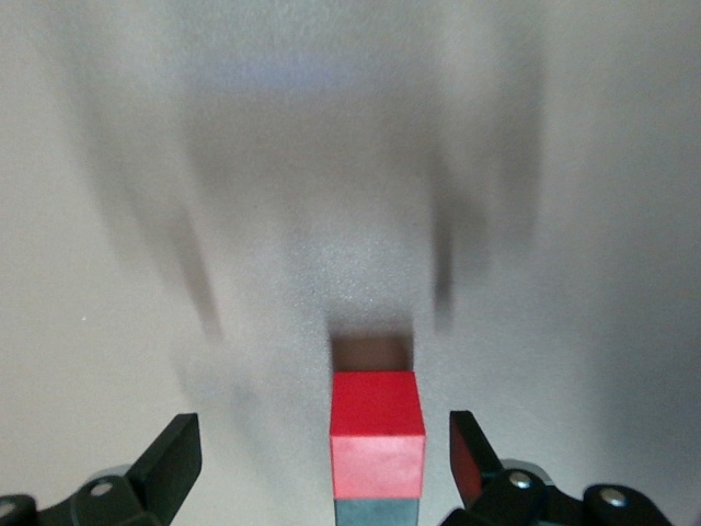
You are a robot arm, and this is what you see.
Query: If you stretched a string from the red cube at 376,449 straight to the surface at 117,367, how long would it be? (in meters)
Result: About 0.115 meters.
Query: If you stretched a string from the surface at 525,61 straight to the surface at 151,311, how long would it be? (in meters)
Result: About 0.162 meters.
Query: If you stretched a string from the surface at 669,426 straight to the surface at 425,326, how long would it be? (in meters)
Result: About 0.136 meters.
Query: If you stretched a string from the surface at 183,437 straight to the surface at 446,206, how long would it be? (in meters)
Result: About 0.117 meters.
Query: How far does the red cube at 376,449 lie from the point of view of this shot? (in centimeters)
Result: About 15.0 centimeters.
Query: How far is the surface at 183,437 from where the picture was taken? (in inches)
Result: About 5.3 inches.
